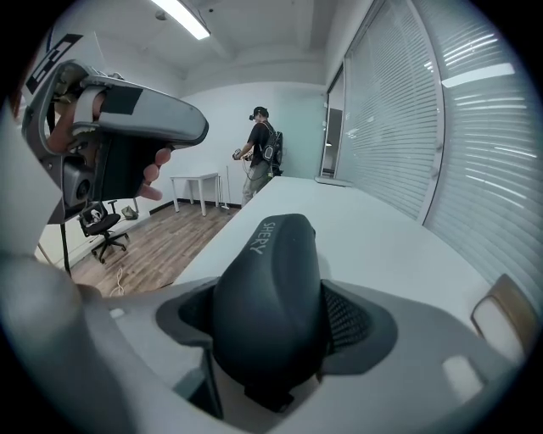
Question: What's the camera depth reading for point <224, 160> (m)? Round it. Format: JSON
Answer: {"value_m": 2.4}

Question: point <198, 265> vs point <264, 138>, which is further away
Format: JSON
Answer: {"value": "point <264, 138>"}

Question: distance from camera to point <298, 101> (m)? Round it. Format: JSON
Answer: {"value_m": 1.8}

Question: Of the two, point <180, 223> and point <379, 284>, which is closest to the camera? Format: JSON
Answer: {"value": "point <379, 284>"}

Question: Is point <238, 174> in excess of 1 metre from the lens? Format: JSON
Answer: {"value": true}

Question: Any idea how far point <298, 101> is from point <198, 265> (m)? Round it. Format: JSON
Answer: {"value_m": 2.7}

